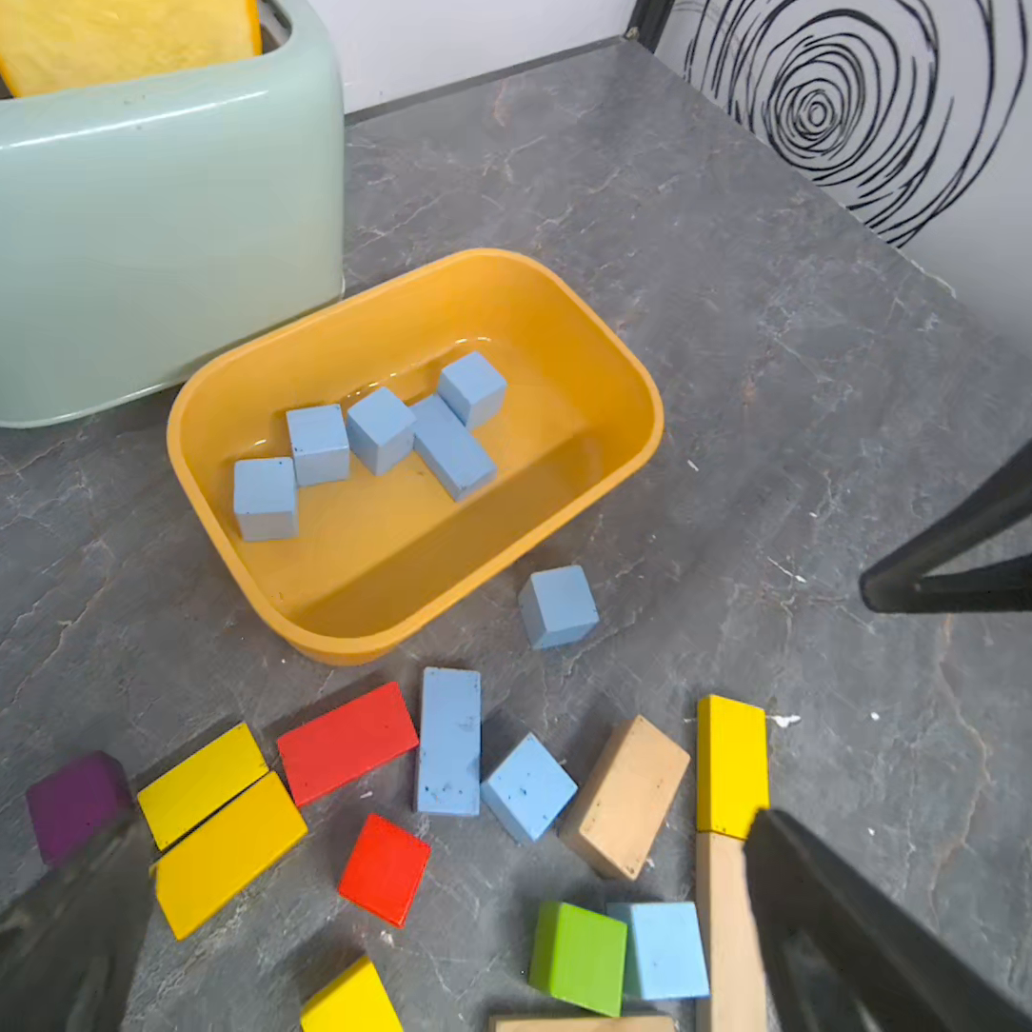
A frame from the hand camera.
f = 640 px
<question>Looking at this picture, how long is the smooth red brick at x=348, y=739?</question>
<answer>60 millimetres.</answer>
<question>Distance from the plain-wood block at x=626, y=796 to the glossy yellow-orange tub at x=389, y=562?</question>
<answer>156 millimetres.</answer>
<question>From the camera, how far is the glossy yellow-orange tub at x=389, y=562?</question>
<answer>350 millimetres.</answer>
